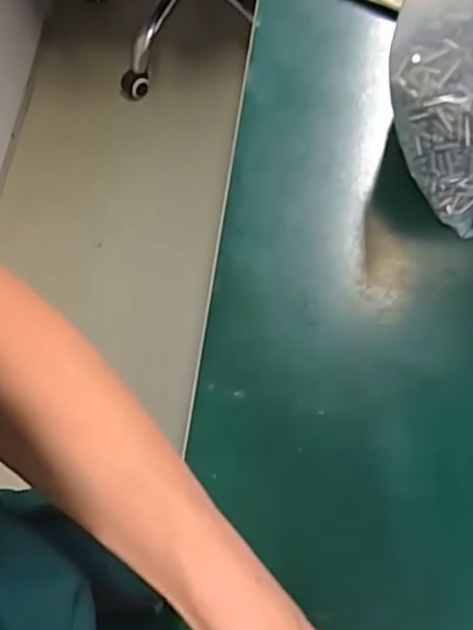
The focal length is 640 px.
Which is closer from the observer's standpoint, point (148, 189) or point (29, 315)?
point (29, 315)

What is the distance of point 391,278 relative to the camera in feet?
1.620

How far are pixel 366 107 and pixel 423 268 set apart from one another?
159 millimetres

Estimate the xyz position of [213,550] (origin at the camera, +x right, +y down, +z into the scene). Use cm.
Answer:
(-0.9, 9.8, 26.1)

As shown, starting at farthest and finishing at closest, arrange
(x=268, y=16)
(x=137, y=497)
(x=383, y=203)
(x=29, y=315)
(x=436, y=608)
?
(x=268, y=16)
(x=383, y=203)
(x=436, y=608)
(x=29, y=315)
(x=137, y=497)

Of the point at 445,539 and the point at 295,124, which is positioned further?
the point at 295,124

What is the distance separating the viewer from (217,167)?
1.542 m

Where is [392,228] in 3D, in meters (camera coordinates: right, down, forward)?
(0.129, -0.071, 0.521)

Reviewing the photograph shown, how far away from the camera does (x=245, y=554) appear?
0.884 ft

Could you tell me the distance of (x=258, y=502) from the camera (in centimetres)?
42.8

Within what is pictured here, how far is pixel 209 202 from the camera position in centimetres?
155.5

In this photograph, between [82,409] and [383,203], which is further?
[383,203]

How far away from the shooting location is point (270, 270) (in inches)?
19.96

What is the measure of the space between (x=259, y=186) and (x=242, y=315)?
0.116 meters

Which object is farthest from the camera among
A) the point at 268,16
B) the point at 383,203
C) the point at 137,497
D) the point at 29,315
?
the point at 268,16

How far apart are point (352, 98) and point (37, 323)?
1.266 feet

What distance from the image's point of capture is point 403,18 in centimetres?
44.5

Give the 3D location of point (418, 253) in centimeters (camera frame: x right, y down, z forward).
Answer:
(14.7, -4.9, 50.4)

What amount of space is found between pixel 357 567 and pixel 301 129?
1.185 ft

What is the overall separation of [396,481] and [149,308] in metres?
1.290

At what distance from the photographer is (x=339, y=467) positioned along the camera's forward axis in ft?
1.425

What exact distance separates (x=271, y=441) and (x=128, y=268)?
125.5 cm

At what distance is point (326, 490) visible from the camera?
429mm
